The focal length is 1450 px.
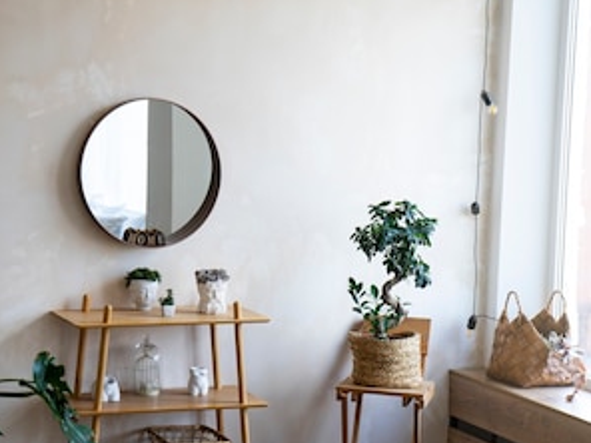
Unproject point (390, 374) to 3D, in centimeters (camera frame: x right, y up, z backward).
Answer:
(33, -53, -506)

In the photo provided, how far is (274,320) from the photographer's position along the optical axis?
526cm

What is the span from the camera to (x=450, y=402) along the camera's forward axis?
5577 mm

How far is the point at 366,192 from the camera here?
5.36 metres

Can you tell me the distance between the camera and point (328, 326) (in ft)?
17.6

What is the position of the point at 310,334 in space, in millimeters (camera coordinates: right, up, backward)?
(55, -414, -5328)

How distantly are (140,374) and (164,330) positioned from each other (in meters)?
0.19

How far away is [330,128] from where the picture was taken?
5.28 meters

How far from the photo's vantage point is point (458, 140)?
5486 millimetres

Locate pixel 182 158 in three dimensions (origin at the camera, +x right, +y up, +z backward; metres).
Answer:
(-0.39, 0.22, -5.06)

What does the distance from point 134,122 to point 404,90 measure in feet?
3.43

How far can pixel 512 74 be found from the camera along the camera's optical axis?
17.9 feet

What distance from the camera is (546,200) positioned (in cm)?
555

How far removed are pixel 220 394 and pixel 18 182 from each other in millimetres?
1017

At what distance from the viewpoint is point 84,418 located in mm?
4927

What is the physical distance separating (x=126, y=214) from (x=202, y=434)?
2.73 feet

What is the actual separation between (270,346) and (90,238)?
0.79m

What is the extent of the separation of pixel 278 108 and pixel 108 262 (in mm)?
821
